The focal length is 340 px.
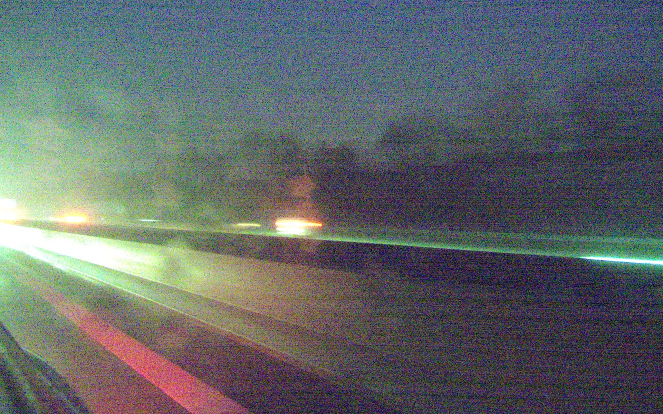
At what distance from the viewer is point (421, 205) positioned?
34211mm

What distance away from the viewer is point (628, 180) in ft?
86.4

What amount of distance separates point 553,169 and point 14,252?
35.9 meters

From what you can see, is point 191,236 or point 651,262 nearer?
point 651,262

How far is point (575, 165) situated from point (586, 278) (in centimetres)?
3108

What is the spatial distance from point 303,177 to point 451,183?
1983cm

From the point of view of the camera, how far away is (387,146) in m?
42.7

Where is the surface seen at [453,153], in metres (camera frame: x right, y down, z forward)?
(14.34, -5.72, 38.68)

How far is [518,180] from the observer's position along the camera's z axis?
1244 inches

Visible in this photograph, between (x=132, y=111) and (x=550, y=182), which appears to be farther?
(x=550, y=182)

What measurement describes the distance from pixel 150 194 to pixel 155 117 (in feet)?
246

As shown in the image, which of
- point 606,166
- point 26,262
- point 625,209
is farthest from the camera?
point 606,166

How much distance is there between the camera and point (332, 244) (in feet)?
19.2

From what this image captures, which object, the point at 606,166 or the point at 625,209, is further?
the point at 606,166

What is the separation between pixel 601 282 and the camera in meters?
3.47

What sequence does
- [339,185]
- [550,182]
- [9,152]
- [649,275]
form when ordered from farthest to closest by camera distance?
[339,185]
[550,182]
[9,152]
[649,275]

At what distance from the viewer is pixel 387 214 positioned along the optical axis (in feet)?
125

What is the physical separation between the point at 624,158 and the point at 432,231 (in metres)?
15.9

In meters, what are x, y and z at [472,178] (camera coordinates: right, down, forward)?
(14.65, -2.66, 34.45)

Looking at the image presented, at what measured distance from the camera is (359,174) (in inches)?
1773

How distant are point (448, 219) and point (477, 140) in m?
7.40

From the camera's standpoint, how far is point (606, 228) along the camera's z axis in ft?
73.2

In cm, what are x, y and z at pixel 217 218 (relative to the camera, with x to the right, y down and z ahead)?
(-1702, 194, 5402)
